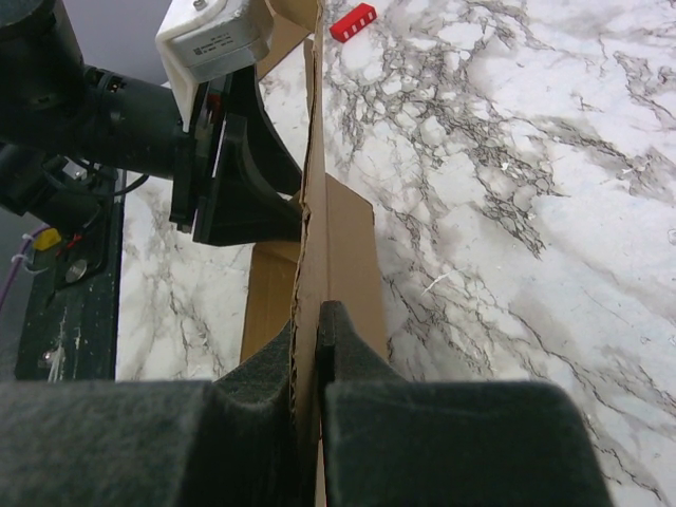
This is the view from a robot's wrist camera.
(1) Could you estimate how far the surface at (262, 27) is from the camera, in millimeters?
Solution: 191 mm
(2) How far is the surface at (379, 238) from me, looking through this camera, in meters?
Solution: 0.356 m
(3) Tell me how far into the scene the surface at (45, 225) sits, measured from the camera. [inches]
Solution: 22.1 in
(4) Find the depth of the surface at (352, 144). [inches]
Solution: 16.9 in
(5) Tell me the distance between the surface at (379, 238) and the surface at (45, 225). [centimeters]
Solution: 48.1 cm
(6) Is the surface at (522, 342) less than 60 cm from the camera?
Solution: yes
